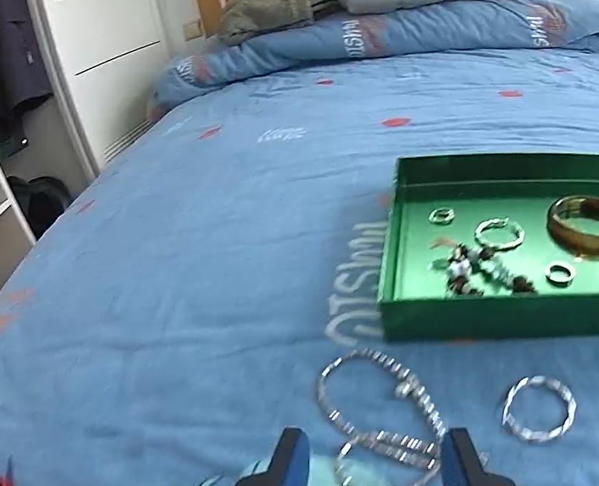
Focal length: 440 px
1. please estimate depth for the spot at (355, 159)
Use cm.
52.1
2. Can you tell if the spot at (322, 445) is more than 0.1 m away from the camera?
yes
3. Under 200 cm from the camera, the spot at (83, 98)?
yes
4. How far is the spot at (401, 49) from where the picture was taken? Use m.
1.143
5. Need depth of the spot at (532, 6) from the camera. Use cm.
103.9
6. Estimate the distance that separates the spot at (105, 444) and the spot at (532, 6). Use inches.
55.9
